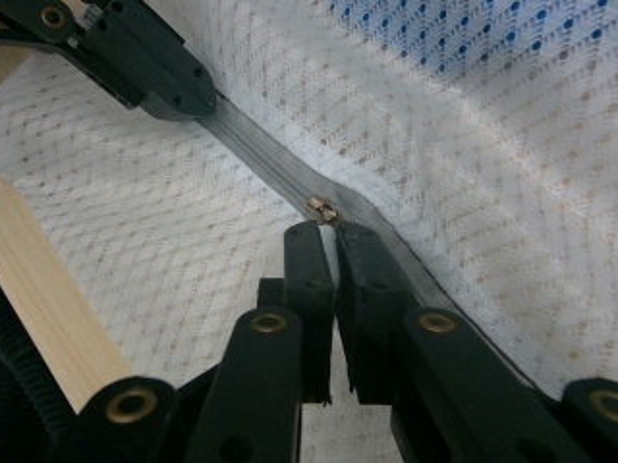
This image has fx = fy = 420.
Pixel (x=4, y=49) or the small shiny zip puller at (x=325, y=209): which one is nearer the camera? The small shiny zip puller at (x=325, y=209).
